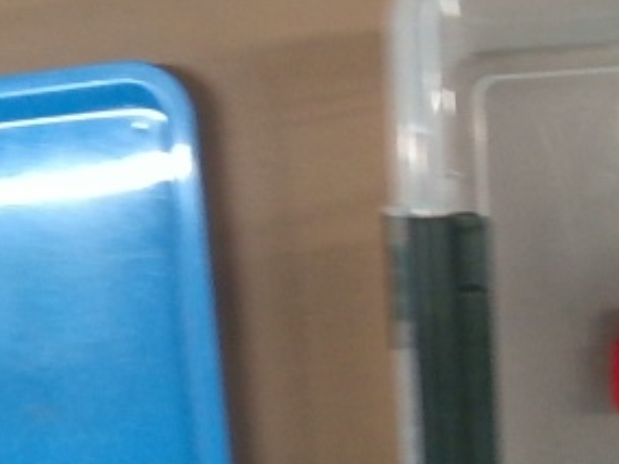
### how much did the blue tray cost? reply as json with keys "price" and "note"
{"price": null, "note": "can't tell the price from a photo"}

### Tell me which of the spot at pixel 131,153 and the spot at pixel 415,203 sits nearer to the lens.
The spot at pixel 415,203

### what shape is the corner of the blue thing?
rounded

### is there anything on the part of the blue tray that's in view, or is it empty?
the part of it that's in view looks empty.

